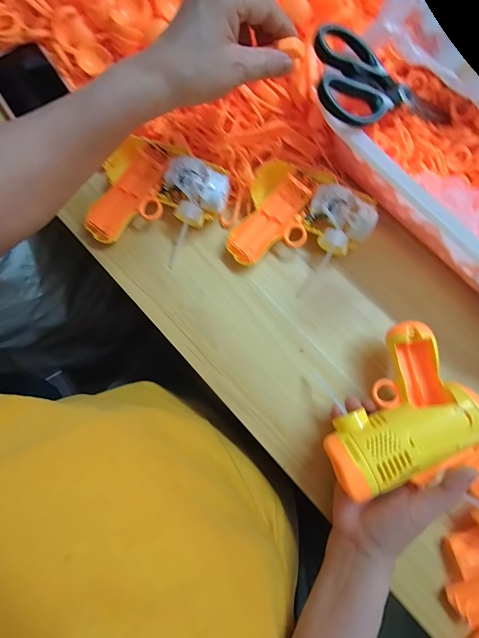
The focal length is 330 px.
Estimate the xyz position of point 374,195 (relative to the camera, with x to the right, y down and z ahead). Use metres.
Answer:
(0.150, -0.137, 0.365)

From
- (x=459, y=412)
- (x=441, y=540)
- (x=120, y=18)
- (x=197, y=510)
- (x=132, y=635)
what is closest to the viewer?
(x=132, y=635)

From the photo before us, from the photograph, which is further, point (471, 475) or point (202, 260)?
point (202, 260)

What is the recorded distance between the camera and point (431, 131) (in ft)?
1.193

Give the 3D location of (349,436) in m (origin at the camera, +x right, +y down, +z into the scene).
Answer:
(0.096, 0.103, 0.291)

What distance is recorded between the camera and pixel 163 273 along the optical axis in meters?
0.379

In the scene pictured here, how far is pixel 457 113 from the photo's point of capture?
14.23 inches

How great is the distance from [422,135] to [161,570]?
0.450 metres

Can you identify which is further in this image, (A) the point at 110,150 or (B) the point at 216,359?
(B) the point at 216,359

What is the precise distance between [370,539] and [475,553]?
0.128 meters

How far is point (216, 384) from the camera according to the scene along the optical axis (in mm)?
358

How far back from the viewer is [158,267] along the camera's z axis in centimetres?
38.0

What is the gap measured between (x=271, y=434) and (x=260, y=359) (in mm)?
79

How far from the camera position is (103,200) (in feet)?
1.187

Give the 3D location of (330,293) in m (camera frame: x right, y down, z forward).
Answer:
(0.104, -0.029, 0.380)

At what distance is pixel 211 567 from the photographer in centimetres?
20.7

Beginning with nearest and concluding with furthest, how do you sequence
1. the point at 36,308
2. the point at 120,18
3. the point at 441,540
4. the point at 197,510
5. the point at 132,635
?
the point at 132,635 → the point at 197,510 → the point at 441,540 → the point at 120,18 → the point at 36,308

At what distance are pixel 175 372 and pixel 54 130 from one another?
0.566 m

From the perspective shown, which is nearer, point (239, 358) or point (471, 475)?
point (471, 475)

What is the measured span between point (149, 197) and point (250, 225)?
114mm

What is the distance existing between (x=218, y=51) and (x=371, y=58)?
0.509 ft

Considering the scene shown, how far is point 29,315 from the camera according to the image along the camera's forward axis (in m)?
0.544

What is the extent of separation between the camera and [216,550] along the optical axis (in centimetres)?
22.0
